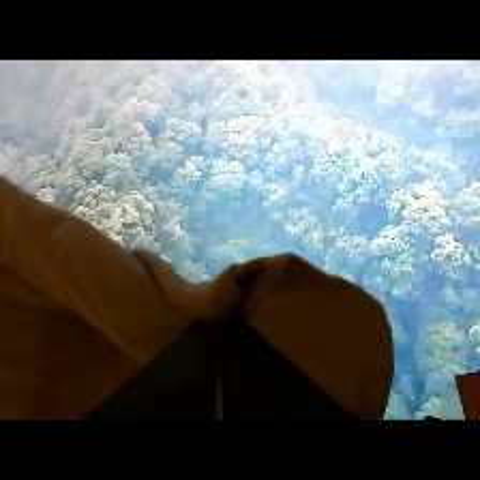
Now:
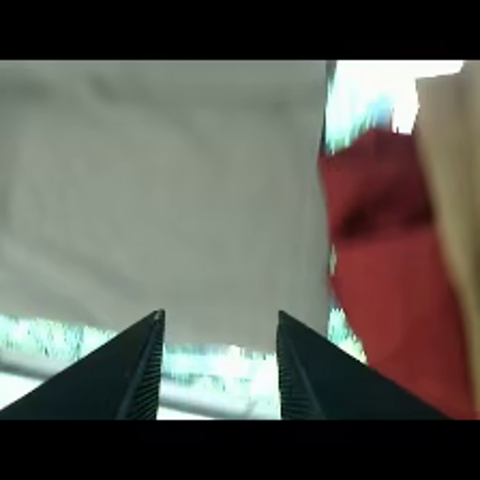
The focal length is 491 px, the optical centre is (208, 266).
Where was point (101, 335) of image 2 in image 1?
out of view
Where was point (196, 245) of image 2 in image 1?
out of view
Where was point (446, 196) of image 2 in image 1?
out of view
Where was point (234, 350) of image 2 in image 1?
out of view
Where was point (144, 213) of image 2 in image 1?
out of view
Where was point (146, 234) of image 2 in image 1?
out of view
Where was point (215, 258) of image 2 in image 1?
out of view
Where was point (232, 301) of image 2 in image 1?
out of view
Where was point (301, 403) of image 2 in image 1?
on the gripper
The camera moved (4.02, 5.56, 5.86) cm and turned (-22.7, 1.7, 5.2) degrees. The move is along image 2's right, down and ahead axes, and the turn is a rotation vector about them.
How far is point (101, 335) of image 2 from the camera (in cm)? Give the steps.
Same point in image 1: out of view, so can't triangulate
Depth: about 40.7 cm
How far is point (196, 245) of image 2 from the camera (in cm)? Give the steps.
Same point in image 1: out of view, so can't triangulate
Depth: about 36.0 cm
